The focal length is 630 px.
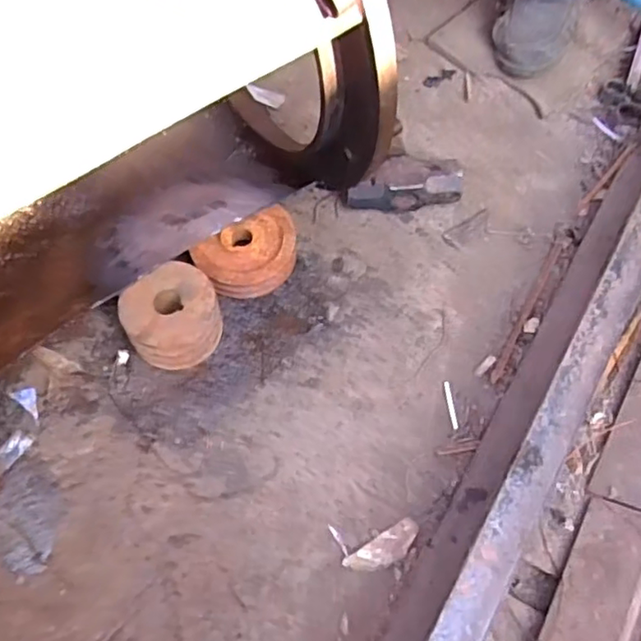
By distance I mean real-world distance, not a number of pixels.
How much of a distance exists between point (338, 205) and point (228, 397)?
268mm

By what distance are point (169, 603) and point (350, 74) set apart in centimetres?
49.3

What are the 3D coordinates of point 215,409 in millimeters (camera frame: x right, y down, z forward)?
(-108, 92, 646)

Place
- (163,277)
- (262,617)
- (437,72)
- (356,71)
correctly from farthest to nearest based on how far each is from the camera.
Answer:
1. (437,72)
2. (163,277)
3. (262,617)
4. (356,71)

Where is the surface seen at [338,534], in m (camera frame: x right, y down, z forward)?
(0.017, 0.205, 0.601)

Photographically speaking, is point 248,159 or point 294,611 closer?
point 294,611

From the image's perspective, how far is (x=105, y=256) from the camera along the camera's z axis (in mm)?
656

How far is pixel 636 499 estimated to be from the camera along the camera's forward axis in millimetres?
581

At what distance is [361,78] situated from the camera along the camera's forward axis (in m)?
0.508

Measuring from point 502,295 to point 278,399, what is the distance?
0.283m

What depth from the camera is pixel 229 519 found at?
0.604 metres

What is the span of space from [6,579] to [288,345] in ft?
1.127

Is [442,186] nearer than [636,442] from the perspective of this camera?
No

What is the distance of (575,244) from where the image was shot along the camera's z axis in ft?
2.395

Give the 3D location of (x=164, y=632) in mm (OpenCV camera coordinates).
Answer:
(-139, 279, 562)

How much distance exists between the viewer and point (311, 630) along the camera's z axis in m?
0.572

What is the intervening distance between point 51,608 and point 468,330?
0.494 meters

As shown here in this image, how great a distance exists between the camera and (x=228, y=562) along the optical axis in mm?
588

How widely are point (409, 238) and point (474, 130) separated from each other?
19.0cm

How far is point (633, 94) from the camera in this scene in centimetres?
82.3

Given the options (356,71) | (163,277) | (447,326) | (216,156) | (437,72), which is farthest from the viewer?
(437,72)

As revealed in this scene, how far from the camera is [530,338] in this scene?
67.8 centimetres

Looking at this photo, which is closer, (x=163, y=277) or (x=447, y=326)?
(x=163, y=277)
